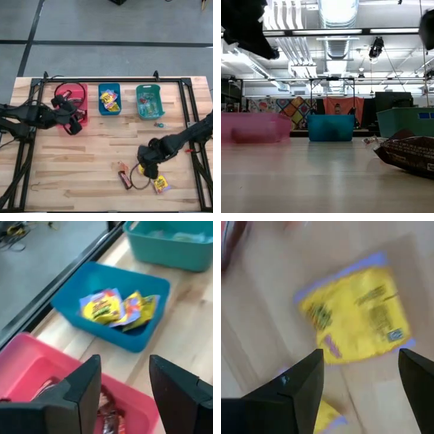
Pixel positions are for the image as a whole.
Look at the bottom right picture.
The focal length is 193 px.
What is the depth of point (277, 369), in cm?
19.0
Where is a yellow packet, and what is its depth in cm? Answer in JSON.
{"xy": [356, 315], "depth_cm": 15.6}
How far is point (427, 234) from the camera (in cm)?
14.2
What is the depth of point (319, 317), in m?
0.16
